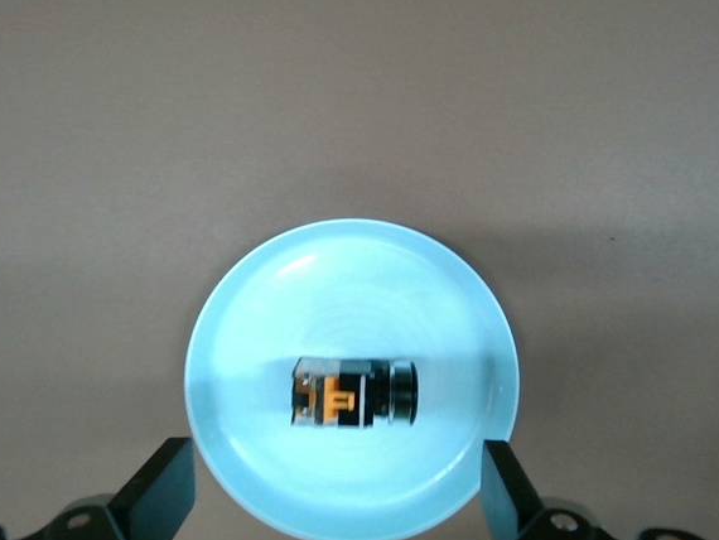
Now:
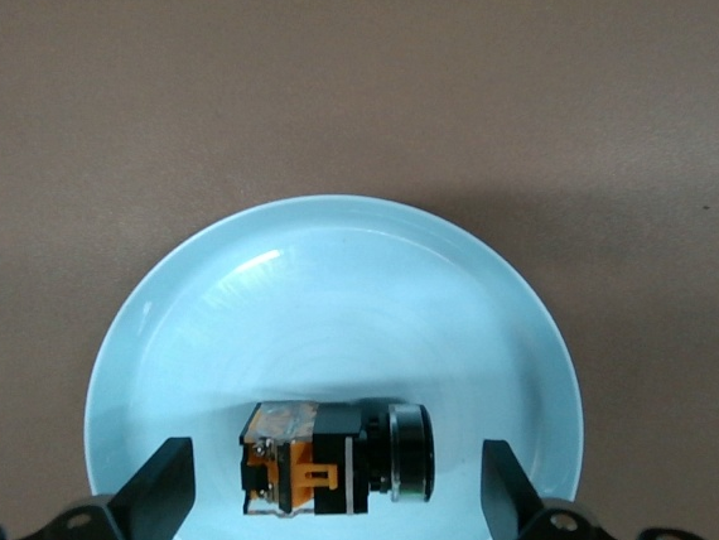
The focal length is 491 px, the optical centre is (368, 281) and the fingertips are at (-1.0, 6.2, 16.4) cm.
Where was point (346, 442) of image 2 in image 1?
[361, 379]
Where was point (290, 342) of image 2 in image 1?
[324, 316]
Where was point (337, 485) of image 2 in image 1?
[354, 407]
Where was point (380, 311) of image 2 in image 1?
[387, 298]
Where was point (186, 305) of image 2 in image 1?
[255, 288]
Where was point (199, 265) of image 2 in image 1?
[266, 262]
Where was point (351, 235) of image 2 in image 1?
[370, 246]
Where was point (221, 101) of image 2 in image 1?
[286, 151]
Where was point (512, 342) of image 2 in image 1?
[476, 327]
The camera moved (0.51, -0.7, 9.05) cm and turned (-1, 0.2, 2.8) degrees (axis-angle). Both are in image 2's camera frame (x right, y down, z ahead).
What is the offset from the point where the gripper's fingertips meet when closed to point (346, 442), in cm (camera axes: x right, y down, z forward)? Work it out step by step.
In image 1: (361, 379)
Lens distortion: small
Corrected for the turn = (361, 379) rotated by (1, -0.2, -2.8) degrees = (364, 370)
Parallax in y = 370 − 442 = -72 px
Pixels from centre = 370 − 281 = 89 px
Depth = (focal length × move down − pixels from centre × move ahead) ÷ parallax = (491 × (-0.7) − 89 × 9.05) ÷ (-72) = (-343.7 − 805.45) ÷ (-72) = -1149.15 ÷ (-72) = 16.0 cm
Right of the camera = (x − centre x) × depth ÷ focal length = (346 − 368) × 16.0 ÷ 491 = -0.7 cm
Down from the camera = (y − centre y) × depth ÷ focal length = (442 − 281) × 16.0 ÷ 491 = 5.2 cm
Offset = (right, down, depth) − fingertips = (-0.7, 5.2, 16.0) − (-1.0, 6.2, 16.4) = (0.3, -1.0, -0.4) cm
If I closed now, would that point be between the fingertips? yes
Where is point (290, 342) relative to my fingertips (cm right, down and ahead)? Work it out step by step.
In image 1: (324, 316)
Lens distortion: small
Corrected for the turn = (324, 316) rotated by (1, -0.2, -2.8) degrees = (324, 310)
Parallax in x = 324 − 290 = 34 px
Pixels from centre = 324 − 368 = -44 px
Depth = (focal length × move right − pixels from centre × move ahead) ÷ parallax = (491 × 0.51 − (-44) × 9.05) ÷ 34 = (250.41 − (-398.2)) ÷ 34 = 648.61 ÷ 34 = 19.1 cm
Right of the camera = (x − centre x) × depth ÷ focal length = (290 − 368) × 19.1 ÷ 491 = -3.0 cm
Down from the camera = (y − centre y) × depth ÷ focal length = (342 − 281) × 19.1 ÷ 491 = 2.4 cm
Offset = (right, down, depth) − fingertips = (-3.0, 2.4, 19.1) − (-1.0, 6.2, 16.4) = (-2.0, -3.8, 2.7) cm
If I closed now, would that point be between the fingertips? no
